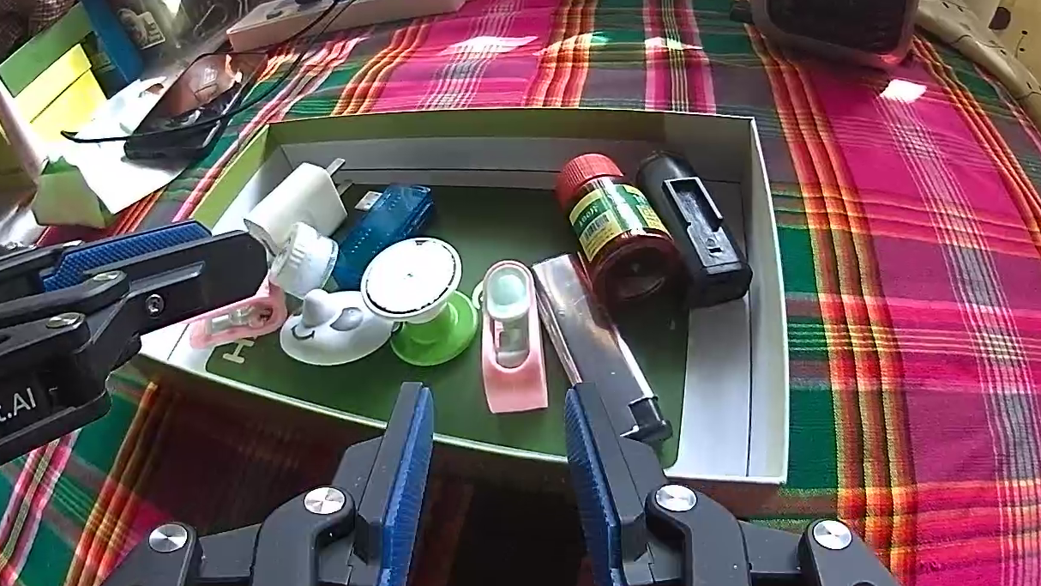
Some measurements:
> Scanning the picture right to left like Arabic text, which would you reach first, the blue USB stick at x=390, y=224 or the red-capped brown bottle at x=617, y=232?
The red-capped brown bottle
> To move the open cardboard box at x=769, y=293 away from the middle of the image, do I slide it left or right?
Right
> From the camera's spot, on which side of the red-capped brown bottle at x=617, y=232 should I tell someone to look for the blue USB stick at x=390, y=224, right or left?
Left
